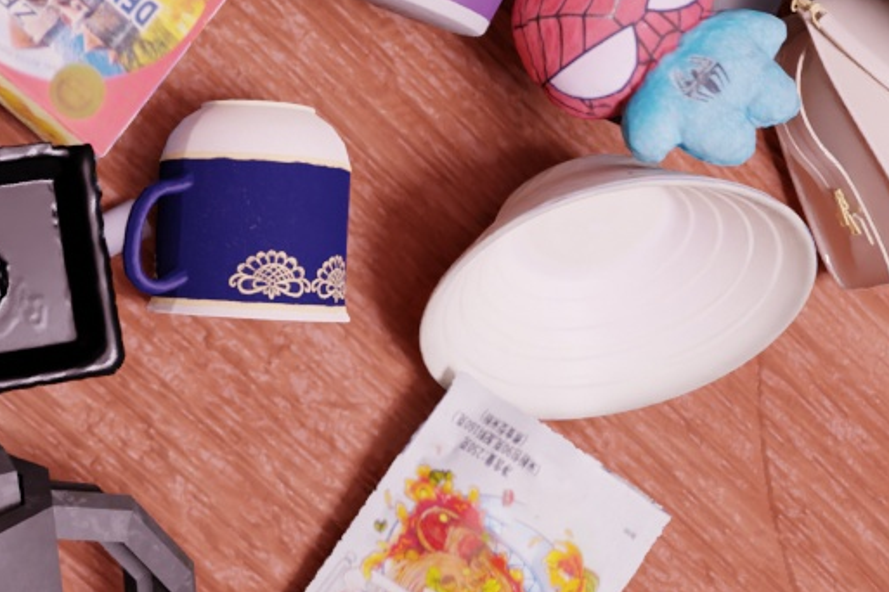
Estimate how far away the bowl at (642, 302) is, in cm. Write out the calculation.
Edges: (432, 292), (810, 292)
True span ≈ 17.1 cm
Apparent span = 810 - 432 = 378 px
Focal length ≈ 1590 px
Depth = focal length × true span / apparent span = 1590 × 17.1 / 378 = 71.9 cm
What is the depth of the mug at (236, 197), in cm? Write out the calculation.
Edges: (126, 210), (349, 210)
True span ≈ 9.4 cm
Apparent span = 349 - 126 = 223 px
Depth = focal length × true span / apparent span = 1590 × 9.4 / 223 = 67.0 cm
